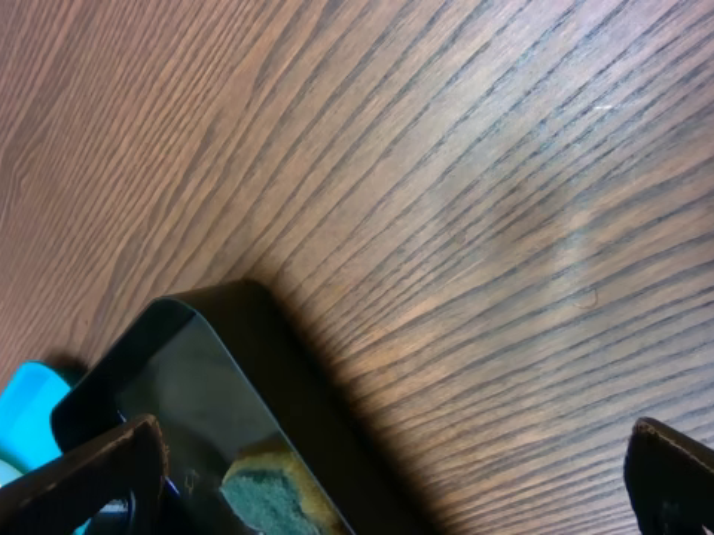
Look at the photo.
Relative to the camera, the spot at pixel (84, 182) sits at a depth of 28.1 centimetres.
Of the spot at pixel (561, 474) and the green sponge at (271, 483), the shallower in depth is the spot at pixel (561, 474).
The range from the camera to the black tray at (219, 370) is 26.4 centimetres.
The distance from the camera to the spot at pixel (176, 318) is 24.2 centimetres.
The distance between the camera and the spot at pixel (119, 299) comes out to 29.9 centimetres.
The distance between the camera and the spot at pixel (37, 391) comes out to 38.5 centimetres.
The spot at pixel (89, 110) lies at roughly 25.9 centimetres from the camera.
The distance between the lens and the spot at pixel (192, 348) is 26.9 centimetres.
